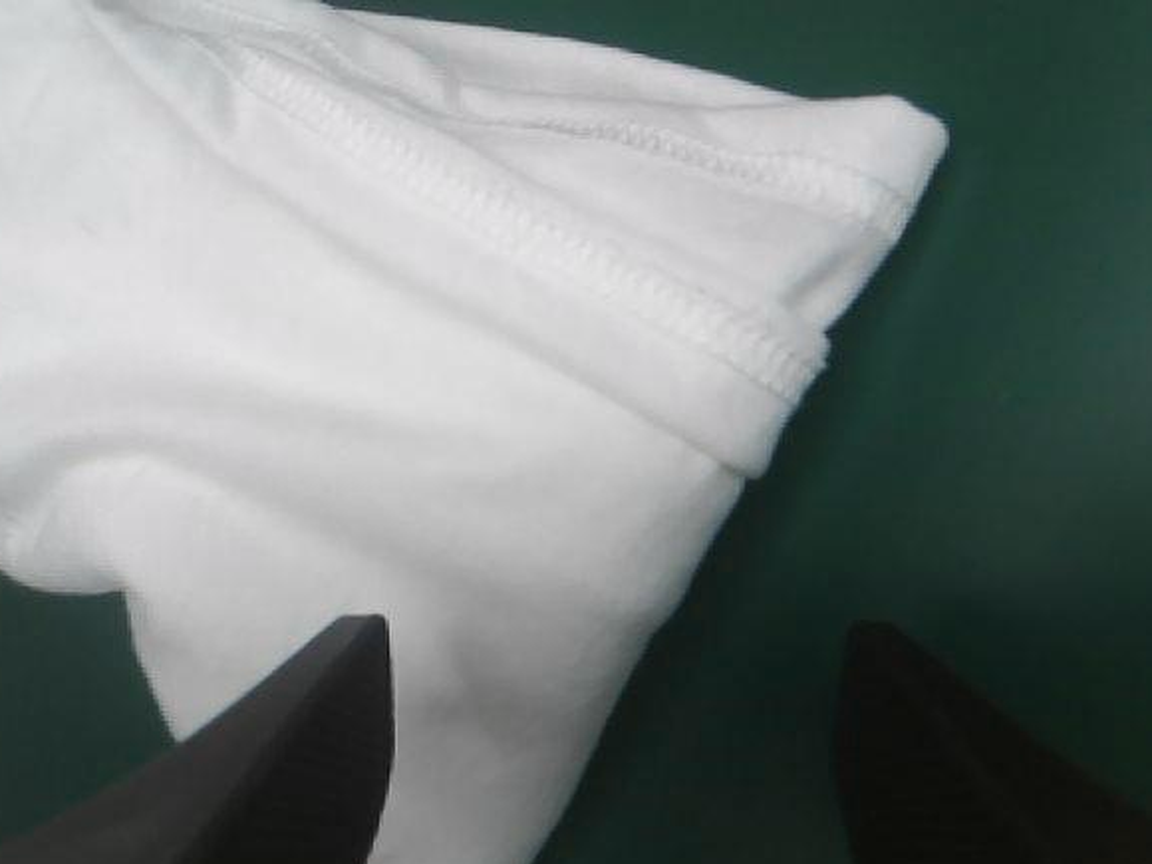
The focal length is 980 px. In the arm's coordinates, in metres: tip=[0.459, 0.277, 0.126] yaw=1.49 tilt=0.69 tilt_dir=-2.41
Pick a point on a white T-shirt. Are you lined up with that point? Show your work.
White T-shirt: at (418, 322)
Where the gripper would land if lowered straight down: (728, 657)
Gap right in the image: about -0.043 m
Gap up in the image: about 0.052 m
Image right, in the arm's axes = (cos(yaw), sin(yaw)) = (cos(1.49), sin(1.49)) = (0.081, 0.997)
Image up, in the arm's axes = (-sin(yaw), cos(yaw)) = (-0.997, 0.081)
Move = gap right * image right + gap up * image up = -0.043 * (0.081, 0.997) + 0.052 * (-0.997, 0.081) = (-0.055, -0.039) m
Target = tip + move = (0.459, 0.277) + (-0.055, -0.039) = (0.404, 0.238) m
Distance to move = sqrt((-0.055)^2 + (-0.039)^2) = 0.067 m
Lined up (within 0.02 m)? 0.067 >= 0.02, so no
